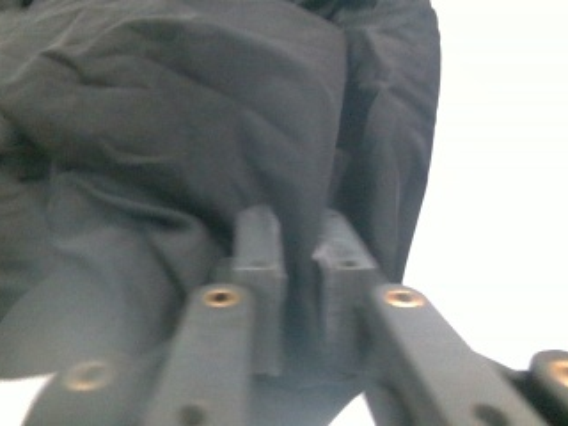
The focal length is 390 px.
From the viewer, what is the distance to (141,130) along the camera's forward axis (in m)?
0.128

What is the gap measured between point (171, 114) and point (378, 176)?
0.245ft

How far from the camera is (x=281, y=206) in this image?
11.5 centimetres

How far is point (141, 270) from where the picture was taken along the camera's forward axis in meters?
0.120

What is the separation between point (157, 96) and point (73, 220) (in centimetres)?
5.2

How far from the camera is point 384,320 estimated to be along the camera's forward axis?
2.67 inches

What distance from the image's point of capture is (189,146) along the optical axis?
0.127m

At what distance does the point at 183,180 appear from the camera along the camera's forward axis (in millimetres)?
127

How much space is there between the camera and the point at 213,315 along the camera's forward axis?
0.213 ft

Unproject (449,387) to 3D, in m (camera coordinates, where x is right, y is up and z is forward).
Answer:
(0.022, -0.024, 0.054)

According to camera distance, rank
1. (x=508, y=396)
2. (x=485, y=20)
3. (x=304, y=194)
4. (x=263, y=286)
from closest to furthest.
(x=508, y=396) < (x=263, y=286) < (x=304, y=194) < (x=485, y=20)

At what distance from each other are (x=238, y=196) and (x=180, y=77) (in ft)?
0.148

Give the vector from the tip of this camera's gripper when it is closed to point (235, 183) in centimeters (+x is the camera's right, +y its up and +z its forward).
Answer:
(-1.6, 1.8, 1.3)

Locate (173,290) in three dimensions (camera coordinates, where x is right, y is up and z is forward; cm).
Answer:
(-3.6, -2.5, 12.1)

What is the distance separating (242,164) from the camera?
0.125 m

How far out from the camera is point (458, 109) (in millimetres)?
185

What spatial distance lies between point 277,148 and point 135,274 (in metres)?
0.060

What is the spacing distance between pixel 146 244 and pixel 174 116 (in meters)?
0.044

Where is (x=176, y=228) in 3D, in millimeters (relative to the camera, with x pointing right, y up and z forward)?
(-37, -5, 129)

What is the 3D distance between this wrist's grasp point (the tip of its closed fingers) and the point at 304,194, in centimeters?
1.5

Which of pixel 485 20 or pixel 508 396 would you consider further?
pixel 485 20

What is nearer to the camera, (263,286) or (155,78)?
(263,286)

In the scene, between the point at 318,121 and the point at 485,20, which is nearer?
the point at 318,121

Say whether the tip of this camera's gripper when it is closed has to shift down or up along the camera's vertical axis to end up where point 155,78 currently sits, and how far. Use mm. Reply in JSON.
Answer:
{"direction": "up", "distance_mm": 54}

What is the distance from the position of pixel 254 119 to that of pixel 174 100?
0.095 ft

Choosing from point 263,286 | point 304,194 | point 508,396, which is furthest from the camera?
point 304,194

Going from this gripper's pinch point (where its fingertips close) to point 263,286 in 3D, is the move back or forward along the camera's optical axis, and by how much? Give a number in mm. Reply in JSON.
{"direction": "back", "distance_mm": 35}
